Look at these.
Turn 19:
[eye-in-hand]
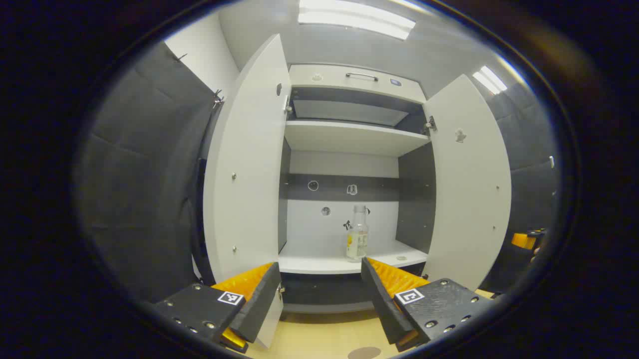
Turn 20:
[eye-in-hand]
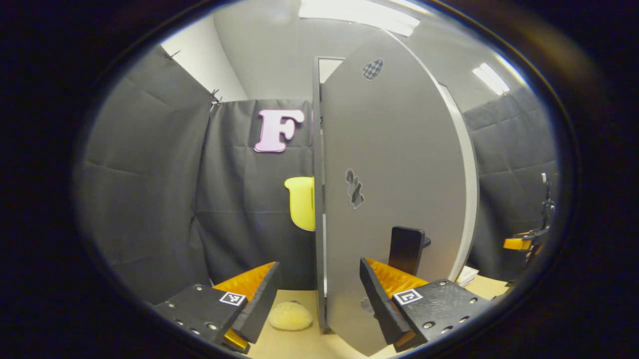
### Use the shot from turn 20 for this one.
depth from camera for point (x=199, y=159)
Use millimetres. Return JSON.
{"result_mm": 772}

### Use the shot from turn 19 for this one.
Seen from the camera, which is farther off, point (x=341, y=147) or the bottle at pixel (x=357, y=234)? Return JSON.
{"result": "point (x=341, y=147)"}

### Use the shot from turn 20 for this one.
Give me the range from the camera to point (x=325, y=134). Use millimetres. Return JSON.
{"result_mm": 360}

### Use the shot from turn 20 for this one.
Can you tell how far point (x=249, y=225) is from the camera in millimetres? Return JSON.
{"result_mm": 778}

